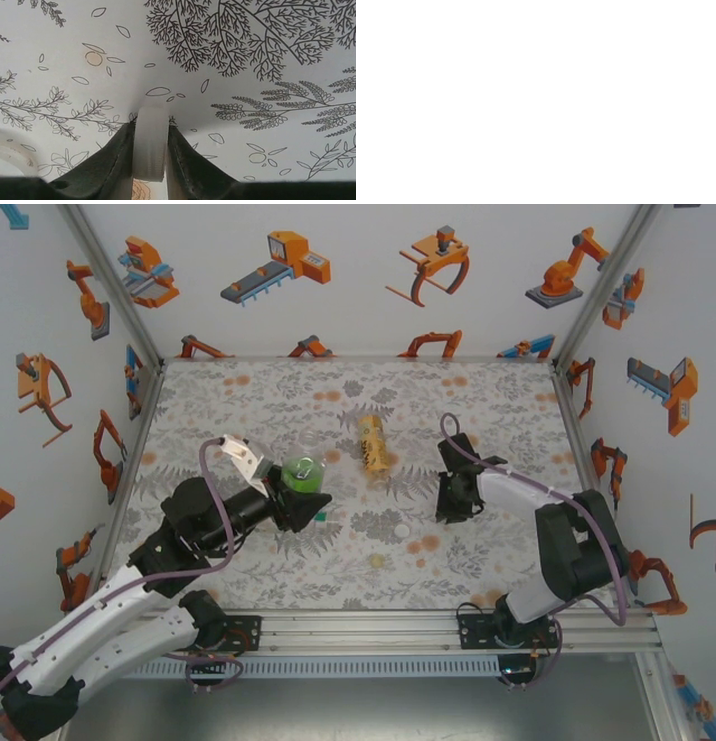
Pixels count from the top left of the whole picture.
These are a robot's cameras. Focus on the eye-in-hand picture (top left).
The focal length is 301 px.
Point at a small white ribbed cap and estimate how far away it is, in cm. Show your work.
Position in the image: (153, 147)
Endpoints: (147, 180), (153, 107)
Size in pixels = √((153 - 147)² + (180 - 107)²) = 73 px
Real size ≈ 3.4 cm
Depth = focal length · real size / size in pixels = 301 · 3.4 / 73 = 14.0 cm
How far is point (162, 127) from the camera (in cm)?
13.9
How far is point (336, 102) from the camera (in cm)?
12.7
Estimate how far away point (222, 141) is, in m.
0.149
